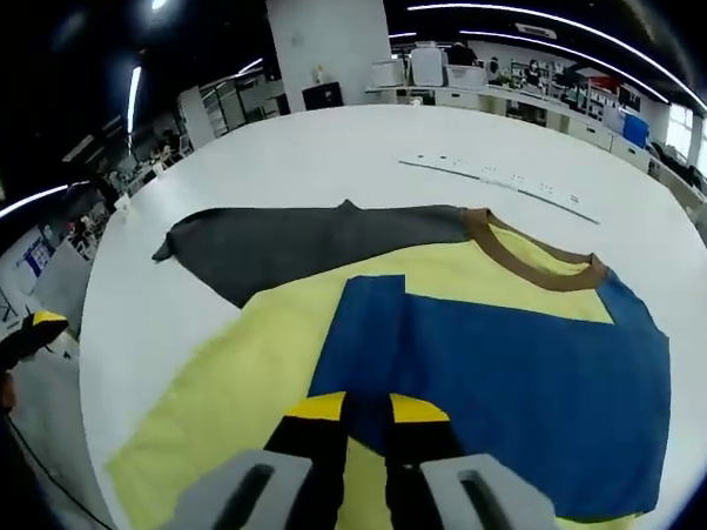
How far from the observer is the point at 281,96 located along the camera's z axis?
8.656 feet

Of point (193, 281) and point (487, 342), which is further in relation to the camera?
point (193, 281)

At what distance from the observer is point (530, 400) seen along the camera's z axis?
0.092 m

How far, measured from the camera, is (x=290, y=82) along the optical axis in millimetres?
2271

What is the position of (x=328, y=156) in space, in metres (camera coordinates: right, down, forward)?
(-0.046, -0.195, 0.416)

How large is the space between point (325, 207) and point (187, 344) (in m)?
0.199

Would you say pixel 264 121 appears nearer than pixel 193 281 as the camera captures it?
No

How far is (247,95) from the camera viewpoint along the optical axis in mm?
4438

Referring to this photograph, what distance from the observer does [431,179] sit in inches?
11.43

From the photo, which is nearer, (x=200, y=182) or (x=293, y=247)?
(x=293, y=247)

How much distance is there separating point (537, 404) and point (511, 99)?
7.221 feet

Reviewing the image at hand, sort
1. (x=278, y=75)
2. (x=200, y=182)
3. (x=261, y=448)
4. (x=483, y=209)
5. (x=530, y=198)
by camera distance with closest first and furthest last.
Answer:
(x=261, y=448), (x=483, y=209), (x=530, y=198), (x=200, y=182), (x=278, y=75)

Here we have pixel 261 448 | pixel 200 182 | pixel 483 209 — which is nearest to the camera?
pixel 261 448

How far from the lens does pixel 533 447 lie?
0.073m

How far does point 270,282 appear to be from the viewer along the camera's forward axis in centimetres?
19.6

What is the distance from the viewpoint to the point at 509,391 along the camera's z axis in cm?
9.9

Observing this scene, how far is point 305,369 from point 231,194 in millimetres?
356

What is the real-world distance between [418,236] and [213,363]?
190 mm

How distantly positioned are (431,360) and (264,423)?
0.101 meters

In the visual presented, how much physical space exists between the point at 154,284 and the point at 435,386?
32.3 cm

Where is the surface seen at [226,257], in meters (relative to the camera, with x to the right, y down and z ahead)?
(-0.134, -0.009, 0.236)

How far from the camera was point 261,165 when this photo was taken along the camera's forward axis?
47.3 cm

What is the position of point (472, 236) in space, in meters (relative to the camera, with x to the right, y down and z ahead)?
(0.101, -0.025, 0.193)
